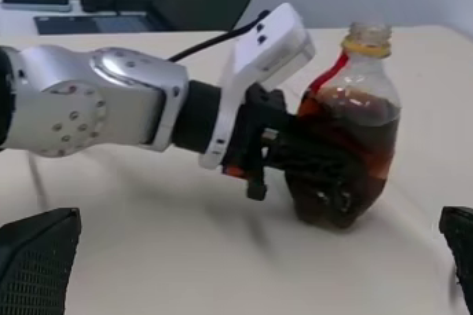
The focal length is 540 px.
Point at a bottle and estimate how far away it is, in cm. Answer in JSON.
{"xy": [348, 110], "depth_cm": 35.4}
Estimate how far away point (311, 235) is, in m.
0.39
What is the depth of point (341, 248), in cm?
38.6
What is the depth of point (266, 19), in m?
0.36
